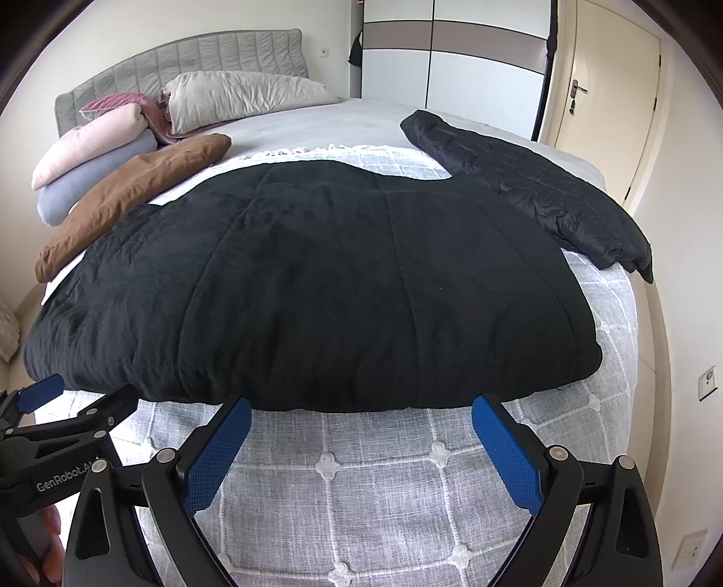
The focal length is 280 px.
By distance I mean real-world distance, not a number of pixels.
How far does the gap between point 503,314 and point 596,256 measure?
0.24 m

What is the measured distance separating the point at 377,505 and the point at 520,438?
109 millimetres

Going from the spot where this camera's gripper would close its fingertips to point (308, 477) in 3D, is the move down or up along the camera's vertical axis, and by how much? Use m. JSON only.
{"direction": "down", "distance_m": 0.067}

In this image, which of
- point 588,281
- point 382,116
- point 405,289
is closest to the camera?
point 405,289

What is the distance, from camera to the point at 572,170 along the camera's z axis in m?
0.62

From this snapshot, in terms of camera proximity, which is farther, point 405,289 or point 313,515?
point 405,289

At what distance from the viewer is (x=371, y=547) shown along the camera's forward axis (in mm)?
124

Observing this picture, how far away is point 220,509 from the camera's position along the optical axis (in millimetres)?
131

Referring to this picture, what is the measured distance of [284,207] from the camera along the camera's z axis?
0.25 meters

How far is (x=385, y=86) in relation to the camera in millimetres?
1650

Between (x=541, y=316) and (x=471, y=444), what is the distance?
10.3cm

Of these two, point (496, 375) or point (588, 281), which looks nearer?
point (496, 375)

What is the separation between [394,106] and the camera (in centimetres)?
109.6

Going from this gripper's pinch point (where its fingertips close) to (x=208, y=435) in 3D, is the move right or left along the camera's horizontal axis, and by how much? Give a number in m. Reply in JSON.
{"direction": "left", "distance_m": 0.054}

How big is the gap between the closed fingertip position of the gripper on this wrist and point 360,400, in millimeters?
30

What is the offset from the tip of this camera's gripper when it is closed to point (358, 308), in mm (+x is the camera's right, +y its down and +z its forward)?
(-4, -41, 44)

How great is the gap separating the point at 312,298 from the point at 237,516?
15.4 centimetres

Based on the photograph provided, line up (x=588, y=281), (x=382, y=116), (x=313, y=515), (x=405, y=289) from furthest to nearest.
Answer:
1. (x=382, y=116)
2. (x=588, y=281)
3. (x=405, y=289)
4. (x=313, y=515)

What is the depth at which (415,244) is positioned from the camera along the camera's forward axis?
0.23m

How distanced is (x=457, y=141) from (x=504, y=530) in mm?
619

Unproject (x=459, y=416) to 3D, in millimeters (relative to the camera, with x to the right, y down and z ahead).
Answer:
(68, 71, 177)

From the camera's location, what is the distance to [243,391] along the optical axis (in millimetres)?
149

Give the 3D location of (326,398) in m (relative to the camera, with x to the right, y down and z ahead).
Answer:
(-0.021, 0.048, 0.154)

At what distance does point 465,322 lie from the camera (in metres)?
0.17

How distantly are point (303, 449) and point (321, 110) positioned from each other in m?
1.30

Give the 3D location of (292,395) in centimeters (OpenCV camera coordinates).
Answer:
(-4.1, 4.6, 15.2)

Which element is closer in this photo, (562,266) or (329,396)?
(329,396)
